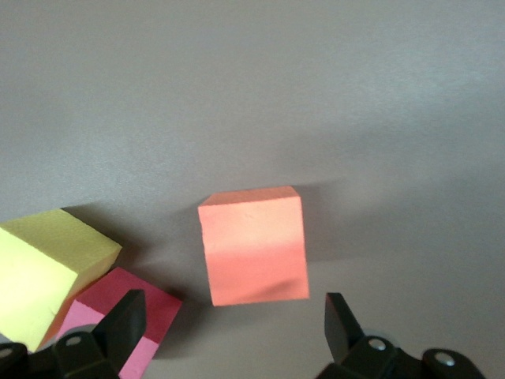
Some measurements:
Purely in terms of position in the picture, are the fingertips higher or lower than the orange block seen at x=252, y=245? Lower.
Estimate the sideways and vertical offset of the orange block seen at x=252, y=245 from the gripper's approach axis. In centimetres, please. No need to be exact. 1 cm to the right, 3 cm up.
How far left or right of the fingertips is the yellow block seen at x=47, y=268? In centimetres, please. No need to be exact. 12 cm to the left.
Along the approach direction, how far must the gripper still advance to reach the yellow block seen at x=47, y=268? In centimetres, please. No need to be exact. About 2 cm.
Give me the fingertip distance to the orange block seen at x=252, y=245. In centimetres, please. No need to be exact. approx 4 cm
